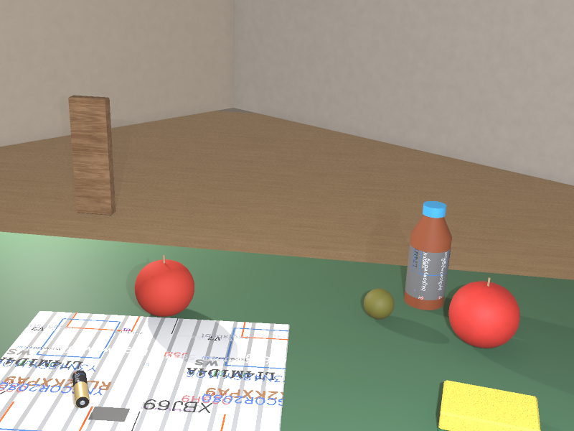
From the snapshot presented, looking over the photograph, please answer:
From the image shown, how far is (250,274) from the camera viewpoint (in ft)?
3.32

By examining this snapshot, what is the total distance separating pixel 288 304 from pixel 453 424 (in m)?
0.31

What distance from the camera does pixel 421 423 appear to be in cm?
69.2

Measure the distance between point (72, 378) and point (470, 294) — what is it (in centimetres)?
46.3

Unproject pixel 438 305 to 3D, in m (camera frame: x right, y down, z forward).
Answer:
(0.205, 0.122, 0.926)

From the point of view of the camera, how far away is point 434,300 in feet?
3.02

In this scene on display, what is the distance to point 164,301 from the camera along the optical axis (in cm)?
84.5

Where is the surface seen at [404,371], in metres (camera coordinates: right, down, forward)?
(0.134, 0.178, 0.780)

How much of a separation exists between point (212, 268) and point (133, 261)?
0.12 m

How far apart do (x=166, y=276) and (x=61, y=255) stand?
284mm

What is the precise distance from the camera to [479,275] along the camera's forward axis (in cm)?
103.5

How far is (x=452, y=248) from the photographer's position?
2871 millimetres

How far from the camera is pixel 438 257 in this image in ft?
2.94

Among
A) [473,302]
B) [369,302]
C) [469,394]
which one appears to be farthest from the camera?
[369,302]

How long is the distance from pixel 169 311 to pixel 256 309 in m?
0.12

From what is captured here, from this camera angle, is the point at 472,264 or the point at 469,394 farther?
the point at 472,264

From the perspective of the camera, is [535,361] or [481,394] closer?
[481,394]

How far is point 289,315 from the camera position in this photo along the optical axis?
0.90 meters

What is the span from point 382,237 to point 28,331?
7.399 feet

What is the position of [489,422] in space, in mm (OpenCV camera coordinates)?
(195, 198, 656)

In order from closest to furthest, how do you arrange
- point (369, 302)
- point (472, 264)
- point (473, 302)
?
point (473, 302)
point (369, 302)
point (472, 264)

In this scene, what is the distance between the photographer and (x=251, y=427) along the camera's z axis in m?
0.68

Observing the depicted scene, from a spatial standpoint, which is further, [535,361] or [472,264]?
[472,264]
